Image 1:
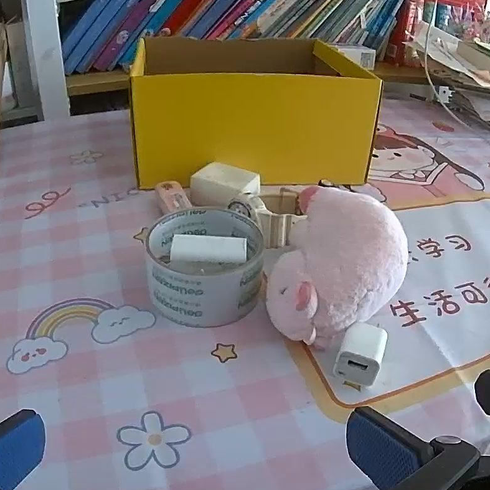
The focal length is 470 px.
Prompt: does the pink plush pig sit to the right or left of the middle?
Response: Right.

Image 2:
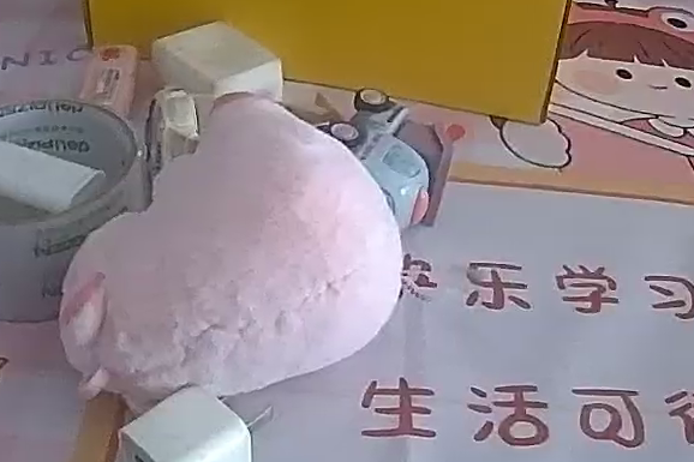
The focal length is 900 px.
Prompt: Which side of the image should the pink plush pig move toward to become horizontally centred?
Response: Right.

